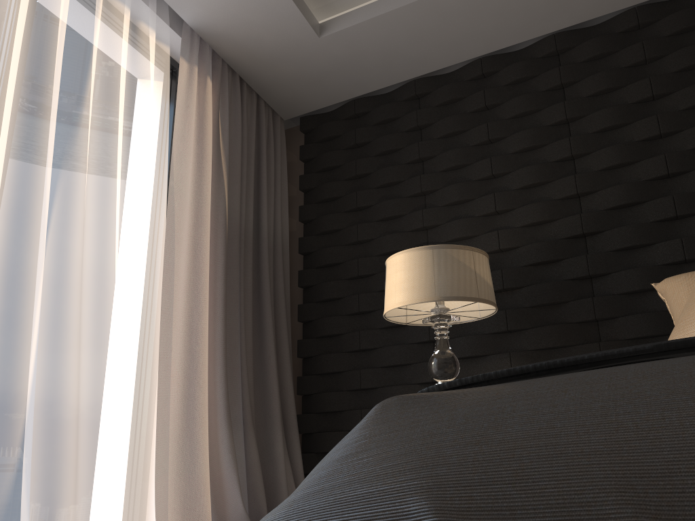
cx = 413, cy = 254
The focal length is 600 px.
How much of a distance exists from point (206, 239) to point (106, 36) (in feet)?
3.03

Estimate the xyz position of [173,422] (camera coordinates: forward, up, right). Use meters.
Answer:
(2.44, -0.69, -0.98)

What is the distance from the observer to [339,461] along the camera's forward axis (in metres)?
0.64

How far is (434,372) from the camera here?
231cm

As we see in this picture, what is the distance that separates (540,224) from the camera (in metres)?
2.87

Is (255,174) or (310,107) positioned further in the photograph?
(310,107)

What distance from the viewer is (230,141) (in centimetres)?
312

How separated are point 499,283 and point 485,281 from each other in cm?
54

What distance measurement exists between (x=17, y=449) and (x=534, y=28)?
2.79 m

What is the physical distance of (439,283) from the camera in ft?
7.33

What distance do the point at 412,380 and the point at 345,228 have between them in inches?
37.3

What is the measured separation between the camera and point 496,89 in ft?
10.3

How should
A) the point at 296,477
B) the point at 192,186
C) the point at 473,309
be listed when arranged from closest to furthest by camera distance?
the point at 473,309 < the point at 192,186 < the point at 296,477

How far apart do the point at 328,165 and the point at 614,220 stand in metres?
1.66

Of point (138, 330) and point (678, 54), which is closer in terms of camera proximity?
point (138, 330)

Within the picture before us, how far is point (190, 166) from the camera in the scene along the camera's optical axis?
9.20ft

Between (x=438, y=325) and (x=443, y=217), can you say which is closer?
(x=438, y=325)

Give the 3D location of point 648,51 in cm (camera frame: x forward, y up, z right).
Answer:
(282, 96, 111)

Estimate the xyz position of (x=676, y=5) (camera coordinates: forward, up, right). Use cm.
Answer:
(286, 119, 126)

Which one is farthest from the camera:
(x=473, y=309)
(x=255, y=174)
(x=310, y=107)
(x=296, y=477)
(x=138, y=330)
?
(x=310, y=107)

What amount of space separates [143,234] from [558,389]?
2224mm

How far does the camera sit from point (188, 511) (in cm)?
238

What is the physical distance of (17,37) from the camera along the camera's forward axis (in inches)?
76.3
